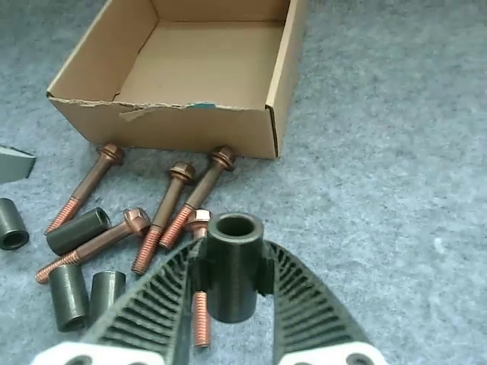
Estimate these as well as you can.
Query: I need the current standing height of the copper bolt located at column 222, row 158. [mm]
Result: ~16 mm.
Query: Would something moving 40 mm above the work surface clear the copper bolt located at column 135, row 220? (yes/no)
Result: Yes.
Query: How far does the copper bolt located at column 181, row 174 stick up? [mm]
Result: ~16 mm.
